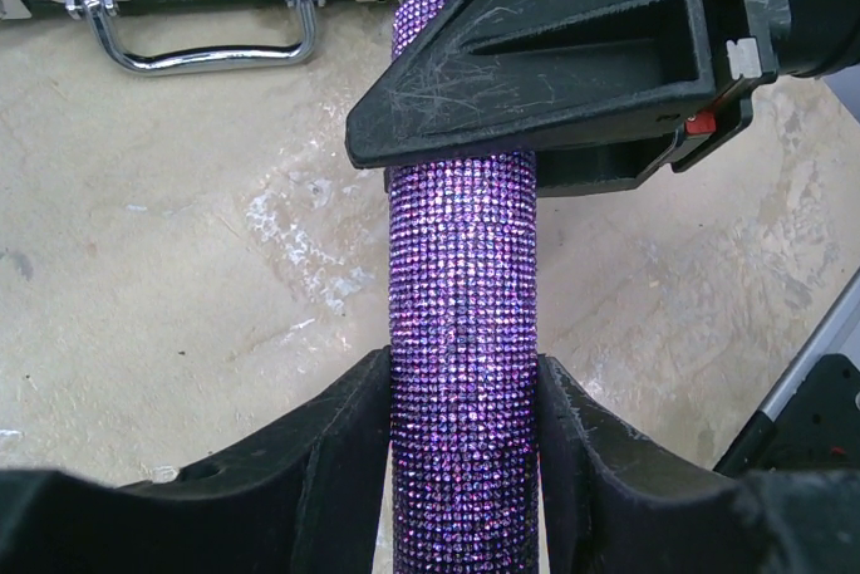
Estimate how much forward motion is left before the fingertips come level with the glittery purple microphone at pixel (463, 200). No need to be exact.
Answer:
Around 1 in.
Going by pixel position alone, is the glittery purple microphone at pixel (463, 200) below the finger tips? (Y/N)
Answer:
N.
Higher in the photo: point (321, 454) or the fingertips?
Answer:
The fingertips.
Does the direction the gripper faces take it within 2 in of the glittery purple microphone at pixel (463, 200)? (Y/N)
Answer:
Y.
